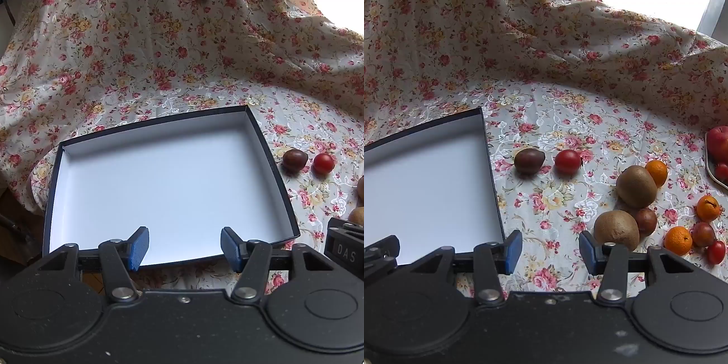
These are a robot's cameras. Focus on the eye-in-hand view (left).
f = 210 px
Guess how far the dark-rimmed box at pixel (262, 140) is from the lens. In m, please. 0.275 m
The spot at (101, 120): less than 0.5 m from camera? yep
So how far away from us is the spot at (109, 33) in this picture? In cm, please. 34.5 cm
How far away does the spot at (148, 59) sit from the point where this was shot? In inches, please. 15.6 in
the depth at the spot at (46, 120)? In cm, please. 34.2 cm
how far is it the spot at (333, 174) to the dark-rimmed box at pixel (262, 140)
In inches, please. 5.7 in
